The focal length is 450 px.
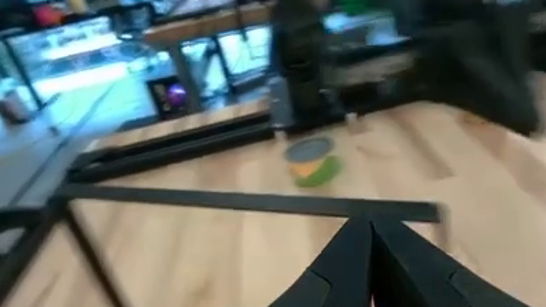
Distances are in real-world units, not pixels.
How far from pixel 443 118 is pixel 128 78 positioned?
423.3 cm

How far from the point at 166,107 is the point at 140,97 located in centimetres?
134.0

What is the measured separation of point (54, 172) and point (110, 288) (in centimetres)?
300.8

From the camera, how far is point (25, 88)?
13.911ft

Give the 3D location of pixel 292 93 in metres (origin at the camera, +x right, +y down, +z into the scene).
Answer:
(0.031, -0.089, 0.662)

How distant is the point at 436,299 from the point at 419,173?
45.3cm

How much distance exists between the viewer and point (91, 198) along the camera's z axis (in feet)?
0.778

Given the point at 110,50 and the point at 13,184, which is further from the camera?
the point at 110,50

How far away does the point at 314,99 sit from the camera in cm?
66.0

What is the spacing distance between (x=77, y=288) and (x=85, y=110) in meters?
3.806

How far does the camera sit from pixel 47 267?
0.521 metres

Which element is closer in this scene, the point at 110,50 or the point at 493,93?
the point at 493,93

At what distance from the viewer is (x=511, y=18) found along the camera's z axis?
0.256 meters

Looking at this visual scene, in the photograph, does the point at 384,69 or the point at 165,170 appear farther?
the point at 165,170

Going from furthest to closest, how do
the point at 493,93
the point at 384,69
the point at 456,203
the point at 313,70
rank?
the point at 313,70 > the point at 456,203 > the point at 384,69 > the point at 493,93

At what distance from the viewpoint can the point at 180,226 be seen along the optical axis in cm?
52.4

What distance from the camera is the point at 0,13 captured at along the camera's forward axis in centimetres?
379.8

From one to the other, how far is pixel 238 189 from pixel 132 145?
0.863 ft

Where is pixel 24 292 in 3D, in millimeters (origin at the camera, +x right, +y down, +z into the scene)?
(-256, 145, 491)

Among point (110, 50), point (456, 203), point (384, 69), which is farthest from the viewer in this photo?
point (110, 50)

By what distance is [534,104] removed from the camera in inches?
9.10

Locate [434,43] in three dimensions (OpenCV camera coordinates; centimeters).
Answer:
(9.8, -6.7, 26.1)

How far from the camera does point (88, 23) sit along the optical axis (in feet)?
13.241
